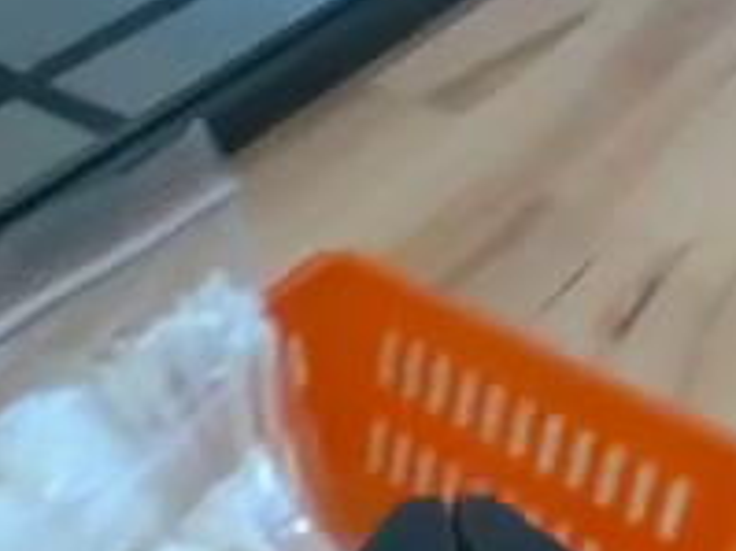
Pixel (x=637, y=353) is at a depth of 32.6 centimetres.
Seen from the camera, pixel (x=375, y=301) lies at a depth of 26.3 centimetres.
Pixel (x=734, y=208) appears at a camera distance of 37.9 centimetres.
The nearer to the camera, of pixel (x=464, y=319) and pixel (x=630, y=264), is pixel (x=464, y=319).
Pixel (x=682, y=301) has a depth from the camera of 34.3 centimetres.
